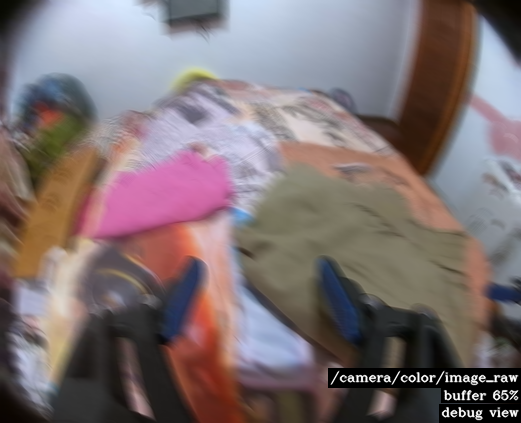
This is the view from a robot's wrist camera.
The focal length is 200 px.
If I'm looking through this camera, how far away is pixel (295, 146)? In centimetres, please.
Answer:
36.4
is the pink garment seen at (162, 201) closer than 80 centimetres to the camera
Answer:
Yes
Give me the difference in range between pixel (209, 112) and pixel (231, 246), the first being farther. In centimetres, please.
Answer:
32.4
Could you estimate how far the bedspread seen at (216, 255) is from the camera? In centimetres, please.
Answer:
23.0
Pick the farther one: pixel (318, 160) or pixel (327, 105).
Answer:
pixel (327, 105)
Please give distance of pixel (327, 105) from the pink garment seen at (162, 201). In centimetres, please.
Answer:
57.8
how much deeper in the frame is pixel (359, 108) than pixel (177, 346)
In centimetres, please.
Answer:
158.1
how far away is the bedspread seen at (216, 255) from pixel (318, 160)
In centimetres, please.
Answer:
24.8
